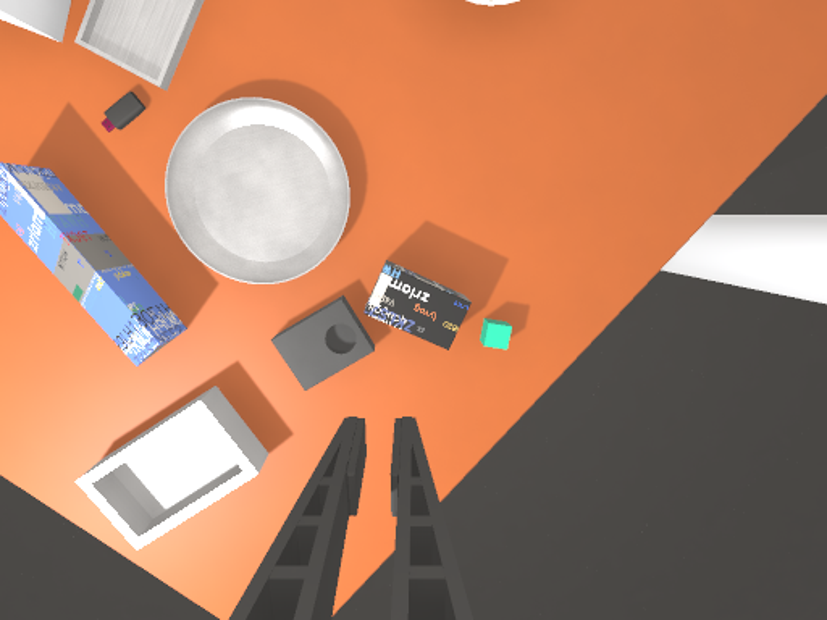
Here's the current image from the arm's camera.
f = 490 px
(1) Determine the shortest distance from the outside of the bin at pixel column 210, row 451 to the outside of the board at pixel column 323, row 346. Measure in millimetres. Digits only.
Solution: 63
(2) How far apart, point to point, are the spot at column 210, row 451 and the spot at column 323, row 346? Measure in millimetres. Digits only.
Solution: 131
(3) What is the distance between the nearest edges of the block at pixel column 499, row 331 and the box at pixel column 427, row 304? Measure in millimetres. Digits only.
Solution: 23
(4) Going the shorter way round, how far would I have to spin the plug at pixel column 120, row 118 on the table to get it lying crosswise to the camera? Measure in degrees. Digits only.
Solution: 37
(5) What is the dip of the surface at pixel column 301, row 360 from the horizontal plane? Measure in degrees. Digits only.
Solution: 0
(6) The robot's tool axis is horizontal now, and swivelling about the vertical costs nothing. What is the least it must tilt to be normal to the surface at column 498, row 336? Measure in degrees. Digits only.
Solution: 90
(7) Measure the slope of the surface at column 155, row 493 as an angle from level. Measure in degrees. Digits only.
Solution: 0
